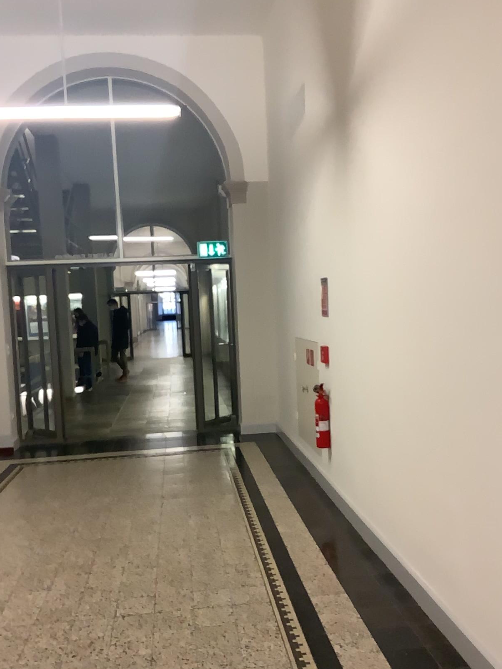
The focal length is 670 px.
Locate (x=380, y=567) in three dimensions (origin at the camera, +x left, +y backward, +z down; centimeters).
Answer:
(-75, -382, 134)

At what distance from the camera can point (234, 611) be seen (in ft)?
10.9

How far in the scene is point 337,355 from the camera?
15.8 ft

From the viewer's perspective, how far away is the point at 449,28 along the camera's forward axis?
2.73 m

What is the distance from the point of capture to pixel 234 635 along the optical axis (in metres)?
3.08

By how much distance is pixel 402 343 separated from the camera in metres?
3.52

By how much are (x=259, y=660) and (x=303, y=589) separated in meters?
0.72

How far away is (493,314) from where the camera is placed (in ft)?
8.12

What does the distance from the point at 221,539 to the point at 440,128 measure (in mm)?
2860

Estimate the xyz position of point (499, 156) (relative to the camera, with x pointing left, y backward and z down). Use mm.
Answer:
(-873, -2363, -627)

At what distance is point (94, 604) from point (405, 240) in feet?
8.14

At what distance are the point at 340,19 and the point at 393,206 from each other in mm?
1612

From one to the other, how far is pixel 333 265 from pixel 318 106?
120cm

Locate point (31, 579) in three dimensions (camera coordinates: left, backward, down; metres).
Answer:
(1.26, -3.82, 1.42)

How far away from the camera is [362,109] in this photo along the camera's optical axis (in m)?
3.98

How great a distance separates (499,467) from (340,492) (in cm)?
256

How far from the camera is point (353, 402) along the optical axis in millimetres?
4515

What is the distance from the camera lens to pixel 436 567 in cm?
313
